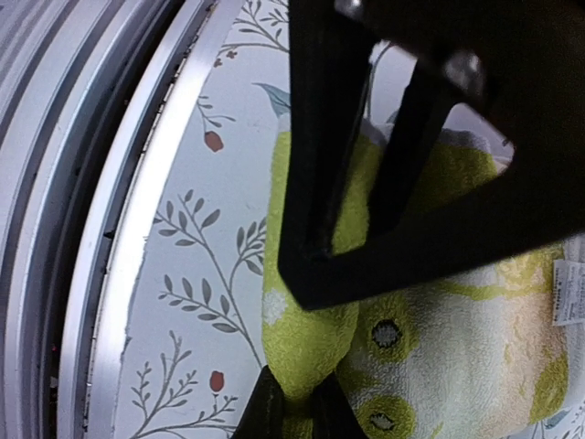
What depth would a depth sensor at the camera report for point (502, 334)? 9.7 cm
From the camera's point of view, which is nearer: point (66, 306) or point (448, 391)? Point (448, 391)
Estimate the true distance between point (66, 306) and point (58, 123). 8.1 cm
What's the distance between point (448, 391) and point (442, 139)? 9.7 cm
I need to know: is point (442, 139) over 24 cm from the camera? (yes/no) No
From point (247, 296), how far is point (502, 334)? 10.0 cm
